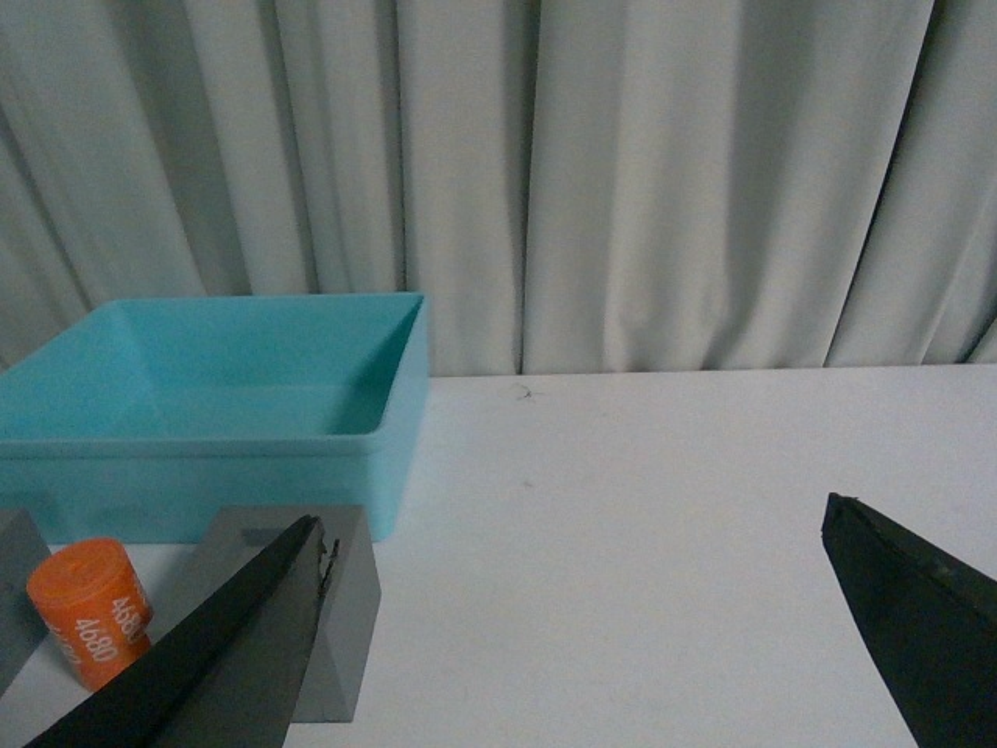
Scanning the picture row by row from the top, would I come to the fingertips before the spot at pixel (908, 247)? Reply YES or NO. NO.
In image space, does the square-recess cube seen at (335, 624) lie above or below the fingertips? The square-recess cube seen at (335, 624) appears below the fingertips in the image.
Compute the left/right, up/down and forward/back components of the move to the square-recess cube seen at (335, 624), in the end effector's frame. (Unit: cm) It's 9.2 cm to the left, 19.5 cm down and 13.5 cm forward in the gripper's frame.
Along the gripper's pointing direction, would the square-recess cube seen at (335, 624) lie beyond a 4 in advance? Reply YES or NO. YES
